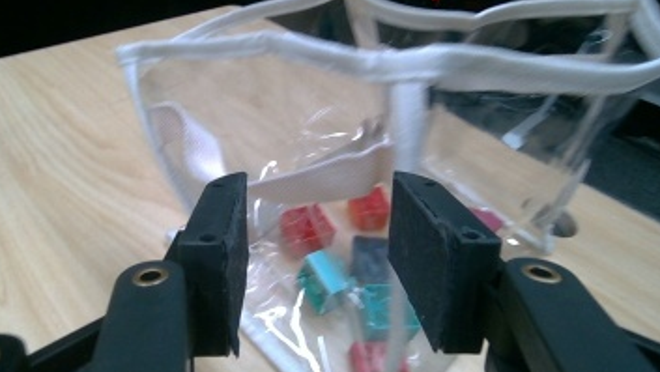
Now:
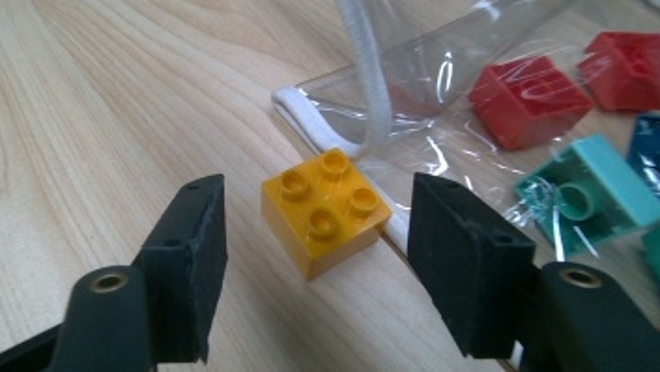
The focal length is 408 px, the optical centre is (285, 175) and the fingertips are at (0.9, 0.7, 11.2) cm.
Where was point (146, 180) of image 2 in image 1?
[90, 289]
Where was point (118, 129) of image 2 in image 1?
[73, 260]
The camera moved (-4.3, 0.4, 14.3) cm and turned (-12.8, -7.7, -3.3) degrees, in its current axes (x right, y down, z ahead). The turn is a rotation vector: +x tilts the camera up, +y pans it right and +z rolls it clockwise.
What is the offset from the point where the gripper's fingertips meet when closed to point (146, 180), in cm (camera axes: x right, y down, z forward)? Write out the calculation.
Same point in image 1: (90, 289)
Lens distortion: small, but the point shifts too little to triangulate reliably
Depth by eye ≈ 15.4 cm
Right of the camera = (x − centre x) × depth ÷ focal length = (146 − 285) × 15.4 ÷ 408 = -5.2 cm
Down from the camera = (y − centre y) × depth ÷ focal length = (180 − 175) × 15.4 ÷ 408 = 0.2 cm
Offset = (right, down, depth) − fingertips = (-5.2, 0.2, 15.4) − (0.9, 0.7, 11.2) = (-6.1, -0.5, 4.2) cm
Would the fingertips close on that exact spot? no
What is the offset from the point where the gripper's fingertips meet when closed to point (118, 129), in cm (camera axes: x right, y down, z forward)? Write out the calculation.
Same point in image 1: (73, 260)
Lens distortion: small
With the camera's turn undone = (73, 260) rotated by (12.8, 7.7, 3.3) degrees = (140, 156)
Shift in y = 156 − 129 = 27 px
Pixels from centre = 156 − 175 = -19 px
Depth = (focal length × move down − pixels from centre × move ahead) ÷ shift = (408 × 0.4 − (-19) × 14.3) ÷ 27 = (163.2 − (-271.7)) ÷ 27 = 434.9 ÷ 27 = 16.1 cm
Right of the camera = (x − centre x) × depth ÷ focal length = (118 − 285) × 16.1 ÷ 408 = -6.6 cm
Down from the camera = (y − centre y) × depth ÷ focal length = (129 − 175) × 16.1 ÷ 408 = -1.8 cm
Offset = (right, down, depth) − fingertips = (-6.6, -1.8, 16.1) − (0.9, 0.7, 11.2) = (-7.5, -2.5, 4.9) cm
Would the fingertips close on that exact spot? no
